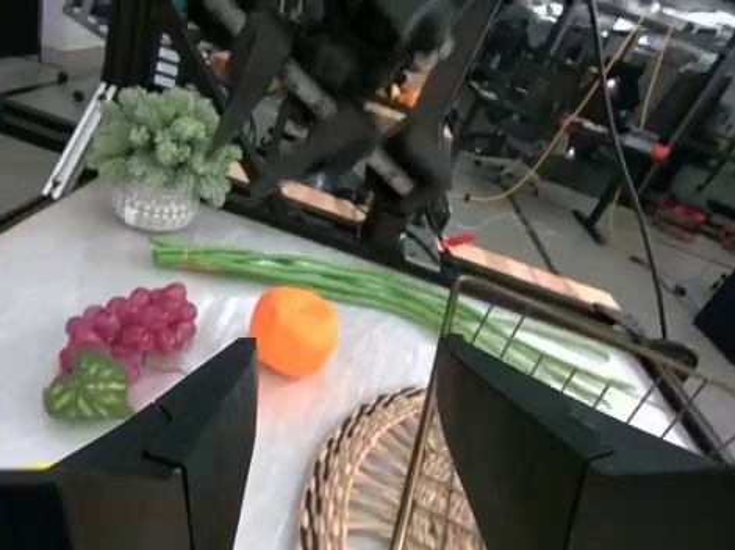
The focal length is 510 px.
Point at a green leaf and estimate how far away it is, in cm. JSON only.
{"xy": [85, 396], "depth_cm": 31.1}
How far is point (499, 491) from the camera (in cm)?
7.8
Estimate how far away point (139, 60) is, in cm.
57.9
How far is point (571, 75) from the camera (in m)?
3.44
